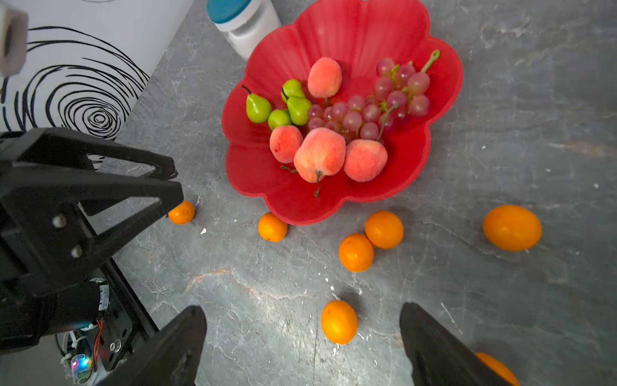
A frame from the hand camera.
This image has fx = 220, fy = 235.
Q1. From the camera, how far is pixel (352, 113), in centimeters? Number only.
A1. 21.1

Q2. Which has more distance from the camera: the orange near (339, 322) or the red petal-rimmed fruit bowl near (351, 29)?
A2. red petal-rimmed fruit bowl

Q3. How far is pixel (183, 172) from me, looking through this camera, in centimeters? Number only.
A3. 36.1

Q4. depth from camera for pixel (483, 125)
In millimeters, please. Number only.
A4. 205

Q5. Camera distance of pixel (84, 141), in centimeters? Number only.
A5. 15.8

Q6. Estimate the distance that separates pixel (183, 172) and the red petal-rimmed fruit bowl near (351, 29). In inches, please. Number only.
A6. 12.4

